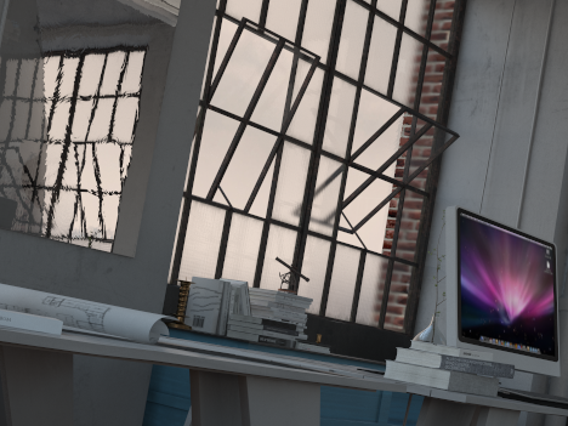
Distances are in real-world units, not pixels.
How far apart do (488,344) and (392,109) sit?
34550mm

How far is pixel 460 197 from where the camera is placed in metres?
6.76

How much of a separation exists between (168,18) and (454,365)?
2291 mm

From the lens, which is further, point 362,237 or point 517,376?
point 362,237

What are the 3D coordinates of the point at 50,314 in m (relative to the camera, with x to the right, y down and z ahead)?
(-0.50, 0.22, 2.29)

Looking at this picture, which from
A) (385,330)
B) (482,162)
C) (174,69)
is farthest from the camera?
(482,162)

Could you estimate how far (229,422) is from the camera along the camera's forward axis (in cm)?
219

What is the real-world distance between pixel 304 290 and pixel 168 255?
4.77 ft

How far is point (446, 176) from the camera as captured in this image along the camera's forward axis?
6.86 meters

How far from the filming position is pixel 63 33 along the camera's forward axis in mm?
4086

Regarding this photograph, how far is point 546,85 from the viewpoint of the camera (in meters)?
6.56

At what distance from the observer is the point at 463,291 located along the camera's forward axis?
335 centimetres

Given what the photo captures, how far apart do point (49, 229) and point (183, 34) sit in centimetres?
109

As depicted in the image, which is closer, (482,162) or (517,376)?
(517,376)

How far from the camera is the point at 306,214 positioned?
5.85 m

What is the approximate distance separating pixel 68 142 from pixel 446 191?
3.27 m

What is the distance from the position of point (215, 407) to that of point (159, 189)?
250 cm

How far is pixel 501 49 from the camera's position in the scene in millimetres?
6794

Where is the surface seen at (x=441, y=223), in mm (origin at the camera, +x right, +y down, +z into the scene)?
(982, 70, 6808)

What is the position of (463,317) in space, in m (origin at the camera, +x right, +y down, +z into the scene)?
(0.55, 0.32, 3.33)

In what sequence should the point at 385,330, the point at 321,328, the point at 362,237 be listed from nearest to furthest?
the point at 321,328
the point at 385,330
the point at 362,237

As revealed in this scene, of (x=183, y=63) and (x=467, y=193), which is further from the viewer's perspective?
(x=467, y=193)

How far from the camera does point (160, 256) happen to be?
4.58m
